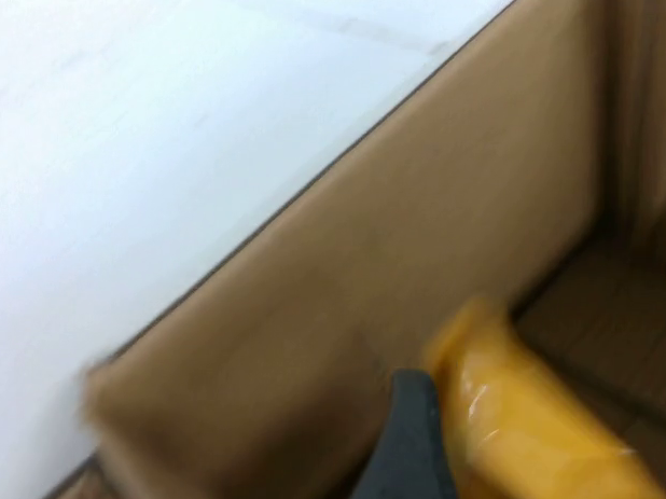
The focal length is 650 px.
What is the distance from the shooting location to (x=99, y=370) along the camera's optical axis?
0.19m

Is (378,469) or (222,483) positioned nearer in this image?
(378,469)

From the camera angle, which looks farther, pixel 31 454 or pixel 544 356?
pixel 544 356

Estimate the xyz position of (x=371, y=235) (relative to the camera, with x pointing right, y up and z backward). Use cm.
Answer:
(1.4, 0.5, -24.2)

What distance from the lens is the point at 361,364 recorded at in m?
0.28

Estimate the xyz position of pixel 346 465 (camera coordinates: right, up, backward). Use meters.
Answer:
(0.006, -0.101, -0.305)

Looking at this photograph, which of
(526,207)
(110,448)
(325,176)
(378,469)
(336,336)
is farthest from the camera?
(526,207)

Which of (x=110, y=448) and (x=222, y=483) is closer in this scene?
(x=110, y=448)

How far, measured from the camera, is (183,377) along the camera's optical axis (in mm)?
207

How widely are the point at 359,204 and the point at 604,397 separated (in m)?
0.19

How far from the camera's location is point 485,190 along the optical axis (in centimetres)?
28.1

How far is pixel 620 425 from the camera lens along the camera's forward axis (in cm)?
32.5

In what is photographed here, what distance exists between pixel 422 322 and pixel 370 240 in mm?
72

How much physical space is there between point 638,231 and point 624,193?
0.086ft

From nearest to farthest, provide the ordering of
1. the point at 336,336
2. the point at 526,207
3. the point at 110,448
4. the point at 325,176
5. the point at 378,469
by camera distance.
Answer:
the point at 378,469 < the point at 110,448 < the point at 325,176 < the point at 336,336 < the point at 526,207

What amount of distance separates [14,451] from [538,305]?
0.893ft

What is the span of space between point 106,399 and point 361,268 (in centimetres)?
10.4

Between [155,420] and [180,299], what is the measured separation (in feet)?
0.13

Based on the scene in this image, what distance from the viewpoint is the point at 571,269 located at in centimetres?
37.7

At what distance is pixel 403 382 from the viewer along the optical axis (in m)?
0.10

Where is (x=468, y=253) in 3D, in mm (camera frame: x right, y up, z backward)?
(62, -2, -297)

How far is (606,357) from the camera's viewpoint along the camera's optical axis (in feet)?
1.13

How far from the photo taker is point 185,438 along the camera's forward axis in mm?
216
